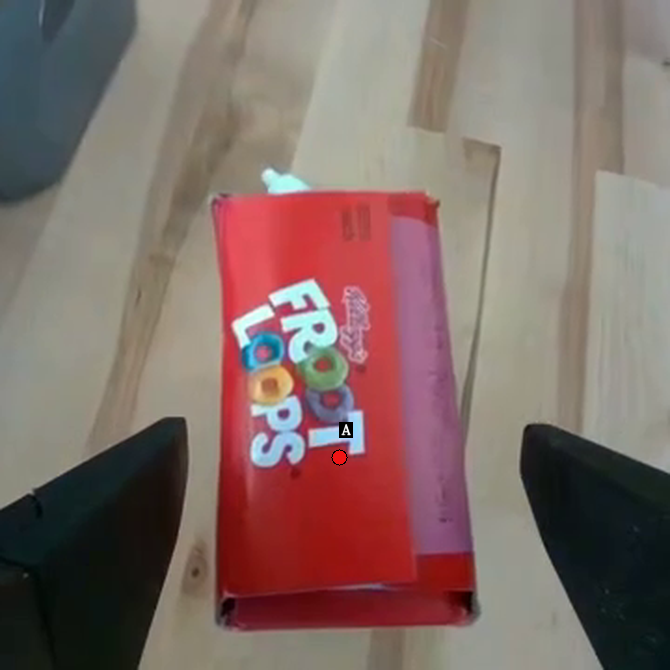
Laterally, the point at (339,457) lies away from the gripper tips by 0.5 cm to the left.
